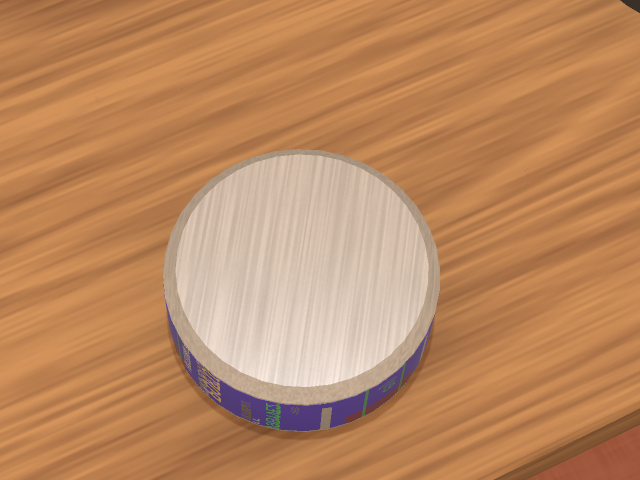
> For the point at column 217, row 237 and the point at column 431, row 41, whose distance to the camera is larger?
the point at column 431, row 41
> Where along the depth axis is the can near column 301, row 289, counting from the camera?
about 18.6 in
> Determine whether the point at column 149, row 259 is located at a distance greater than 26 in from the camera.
nope
